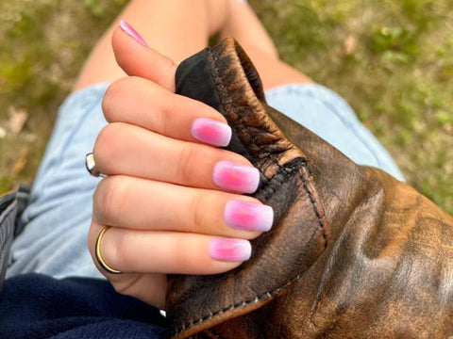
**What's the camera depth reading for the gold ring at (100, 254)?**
around 230 mm

